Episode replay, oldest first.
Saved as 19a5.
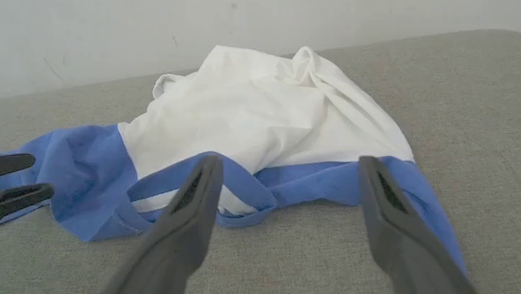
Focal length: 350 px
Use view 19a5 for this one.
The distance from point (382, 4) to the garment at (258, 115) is 15.6 inches.
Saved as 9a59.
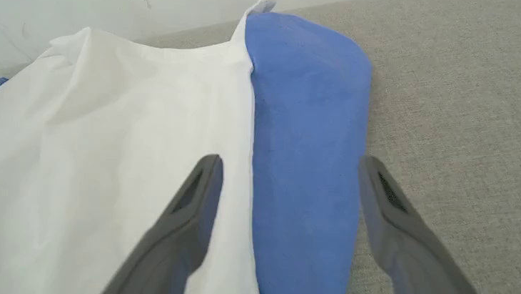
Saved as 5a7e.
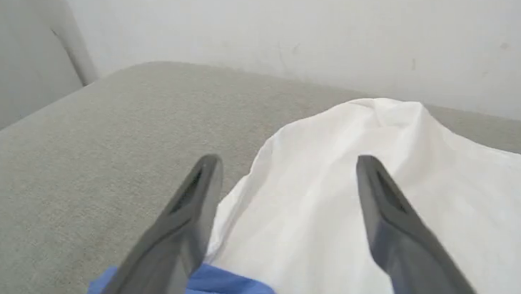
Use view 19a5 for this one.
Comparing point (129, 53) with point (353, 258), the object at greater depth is point (129, 53).
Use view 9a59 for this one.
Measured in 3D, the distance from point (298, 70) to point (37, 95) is 8.9 inches.
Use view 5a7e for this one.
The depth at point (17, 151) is 18.8 inches.
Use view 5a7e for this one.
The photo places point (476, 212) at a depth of 10.7 inches.
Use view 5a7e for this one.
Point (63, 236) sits 13.4 inches from the camera.
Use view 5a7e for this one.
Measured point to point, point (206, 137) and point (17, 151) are 10.1 inches apart.
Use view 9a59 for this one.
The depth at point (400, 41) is 11.8 inches.
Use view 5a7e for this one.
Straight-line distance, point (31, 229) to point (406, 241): 15.0 inches.
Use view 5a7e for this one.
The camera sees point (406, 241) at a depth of 3.0 inches.
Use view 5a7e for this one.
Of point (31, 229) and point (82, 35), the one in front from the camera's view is point (31, 229).
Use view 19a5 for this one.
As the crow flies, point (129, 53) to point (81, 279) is 20.1 inches.
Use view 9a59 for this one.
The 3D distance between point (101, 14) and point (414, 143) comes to 21.8 inches.
